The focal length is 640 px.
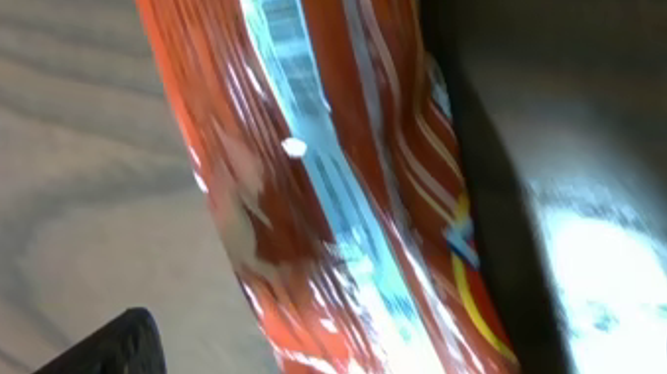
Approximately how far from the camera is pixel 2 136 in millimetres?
170

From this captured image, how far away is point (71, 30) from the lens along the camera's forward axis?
0.142m

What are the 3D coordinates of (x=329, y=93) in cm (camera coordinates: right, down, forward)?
(0.0, -1.2, 8.1)

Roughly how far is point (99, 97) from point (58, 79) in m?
0.013

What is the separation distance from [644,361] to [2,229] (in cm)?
16.3

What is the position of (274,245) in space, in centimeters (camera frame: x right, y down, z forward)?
(-0.8, 0.8, 9.5)

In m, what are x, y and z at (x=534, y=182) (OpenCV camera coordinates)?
(0.031, -0.001, 0.098)

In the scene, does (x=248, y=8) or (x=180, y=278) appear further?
(x=180, y=278)

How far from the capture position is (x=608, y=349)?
102mm

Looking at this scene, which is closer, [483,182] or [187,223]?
[483,182]

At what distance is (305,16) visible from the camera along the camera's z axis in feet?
0.255

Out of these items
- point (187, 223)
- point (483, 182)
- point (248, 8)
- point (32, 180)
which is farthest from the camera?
point (32, 180)

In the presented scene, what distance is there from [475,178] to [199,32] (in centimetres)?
4.8

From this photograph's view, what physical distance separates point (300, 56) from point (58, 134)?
0.321 feet

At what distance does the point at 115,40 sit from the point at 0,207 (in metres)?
0.072

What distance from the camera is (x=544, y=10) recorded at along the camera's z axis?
0.285 ft

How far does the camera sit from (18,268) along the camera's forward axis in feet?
0.615

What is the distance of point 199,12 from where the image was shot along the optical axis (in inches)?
3.33

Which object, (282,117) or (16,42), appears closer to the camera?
(282,117)

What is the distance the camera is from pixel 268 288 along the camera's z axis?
0.100 metres

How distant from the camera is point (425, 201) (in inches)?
3.45

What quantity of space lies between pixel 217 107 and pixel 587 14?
53 millimetres

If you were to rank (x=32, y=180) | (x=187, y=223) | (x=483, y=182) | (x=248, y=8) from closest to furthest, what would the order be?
(x=248, y=8), (x=483, y=182), (x=187, y=223), (x=32, y=180)
